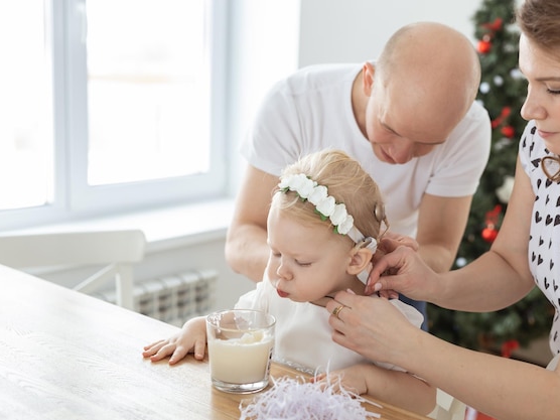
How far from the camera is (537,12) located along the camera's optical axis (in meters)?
1.37

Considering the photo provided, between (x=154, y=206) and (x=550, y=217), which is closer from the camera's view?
(x=550, y=217)

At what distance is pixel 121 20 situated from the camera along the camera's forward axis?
3361mm

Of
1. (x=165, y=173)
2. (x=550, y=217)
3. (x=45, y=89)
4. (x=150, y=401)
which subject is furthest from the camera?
(x=165, y=173)

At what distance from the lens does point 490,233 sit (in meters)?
3.40

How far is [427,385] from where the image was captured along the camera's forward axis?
1468 millimetres

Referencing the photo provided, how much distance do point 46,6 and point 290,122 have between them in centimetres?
142

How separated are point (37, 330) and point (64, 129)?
1.76 metres

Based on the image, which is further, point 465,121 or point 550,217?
point 465,121

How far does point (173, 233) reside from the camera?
3200 mm

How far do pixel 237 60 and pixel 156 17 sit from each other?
0.46 m

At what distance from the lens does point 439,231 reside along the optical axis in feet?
7.04

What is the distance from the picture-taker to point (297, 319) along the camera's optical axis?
1.55 m

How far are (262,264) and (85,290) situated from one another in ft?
1.72

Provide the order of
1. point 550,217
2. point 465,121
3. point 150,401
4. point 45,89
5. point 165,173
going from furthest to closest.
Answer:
point 165,173 → point 45,89 → point 465,121 → point 550,217 → point 150,401

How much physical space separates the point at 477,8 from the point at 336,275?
2.36m

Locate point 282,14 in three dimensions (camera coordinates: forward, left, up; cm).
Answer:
(360, -1, 89)

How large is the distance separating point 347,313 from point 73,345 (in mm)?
506

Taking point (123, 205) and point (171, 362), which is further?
point (123, 205)

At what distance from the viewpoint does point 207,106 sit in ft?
12.4

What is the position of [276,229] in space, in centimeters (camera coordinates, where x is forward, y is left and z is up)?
(145, 1, -3)

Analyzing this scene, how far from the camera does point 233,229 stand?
2134 millimetres

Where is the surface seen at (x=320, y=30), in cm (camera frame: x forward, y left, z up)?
(363, -19, 82)
